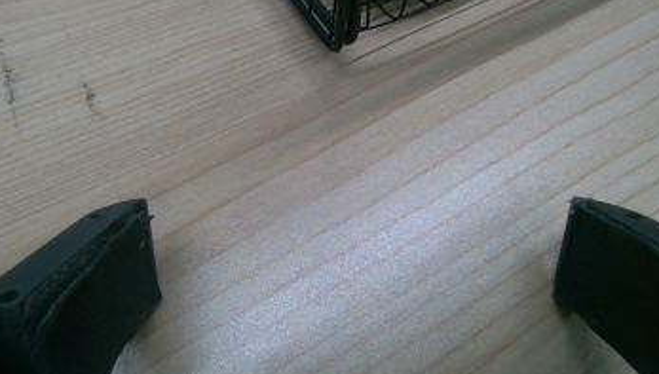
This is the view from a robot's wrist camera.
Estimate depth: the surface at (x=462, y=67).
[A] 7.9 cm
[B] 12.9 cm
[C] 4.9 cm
[B]

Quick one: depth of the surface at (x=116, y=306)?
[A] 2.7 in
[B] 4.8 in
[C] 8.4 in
[A]

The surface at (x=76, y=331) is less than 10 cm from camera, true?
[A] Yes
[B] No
[A]

